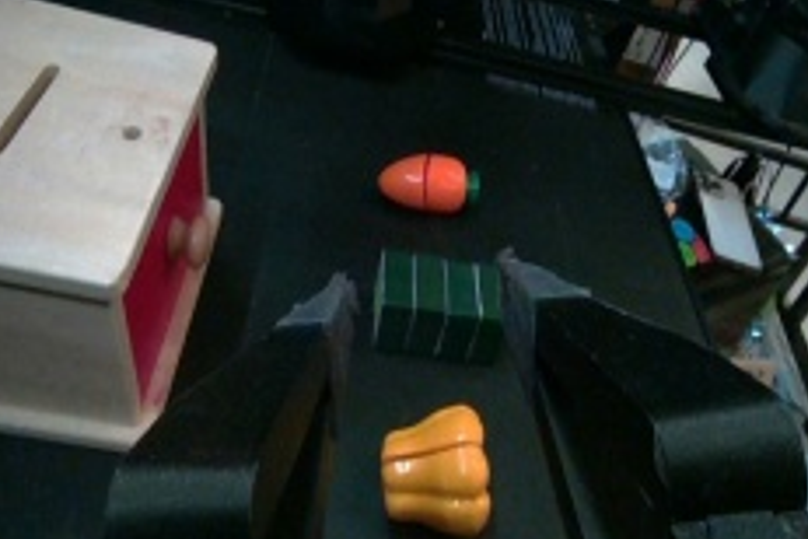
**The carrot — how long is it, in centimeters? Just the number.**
7.8

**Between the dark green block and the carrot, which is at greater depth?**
carrot

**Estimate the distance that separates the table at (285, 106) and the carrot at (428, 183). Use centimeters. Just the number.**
14.4

